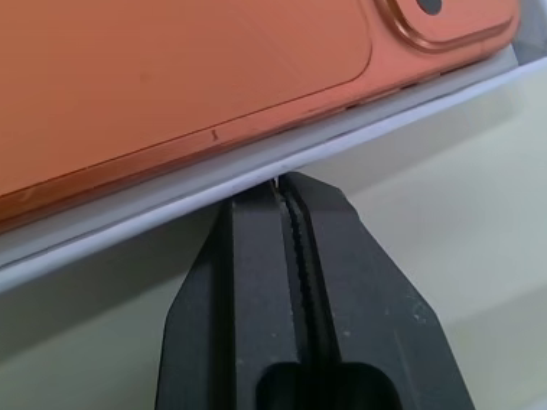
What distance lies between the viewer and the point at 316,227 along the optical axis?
76mm

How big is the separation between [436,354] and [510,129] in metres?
0.11

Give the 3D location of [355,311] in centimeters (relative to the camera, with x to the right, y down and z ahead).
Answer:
(0.9, 1.2, 6.5)

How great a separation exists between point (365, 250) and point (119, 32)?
0.143 feet

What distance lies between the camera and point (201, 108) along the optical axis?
0.08 metres

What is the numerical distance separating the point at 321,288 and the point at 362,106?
0.04m

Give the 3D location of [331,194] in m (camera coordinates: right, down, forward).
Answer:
(0.008, -0.002, 0.085)

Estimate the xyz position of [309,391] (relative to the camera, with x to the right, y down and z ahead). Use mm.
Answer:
(4, 20, 65)

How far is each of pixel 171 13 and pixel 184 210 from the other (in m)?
0.03

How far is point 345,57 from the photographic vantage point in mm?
92

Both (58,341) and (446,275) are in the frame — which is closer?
(58,341)

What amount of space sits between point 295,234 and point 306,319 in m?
0.01

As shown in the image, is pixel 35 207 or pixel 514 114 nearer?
pixel 35 207

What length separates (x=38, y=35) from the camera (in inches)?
2.77

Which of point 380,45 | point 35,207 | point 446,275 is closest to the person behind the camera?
point 35,207

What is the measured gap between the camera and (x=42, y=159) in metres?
0.07

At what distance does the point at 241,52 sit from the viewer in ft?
0.27

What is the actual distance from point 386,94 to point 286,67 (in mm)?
22

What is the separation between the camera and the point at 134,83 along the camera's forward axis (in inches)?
2.94

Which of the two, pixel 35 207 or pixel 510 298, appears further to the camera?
pixel 510 298

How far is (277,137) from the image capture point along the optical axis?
0.287ft

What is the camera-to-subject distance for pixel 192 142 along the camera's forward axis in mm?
77

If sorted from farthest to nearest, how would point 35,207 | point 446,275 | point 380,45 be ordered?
point 446,275, point 380,45, point 35,207
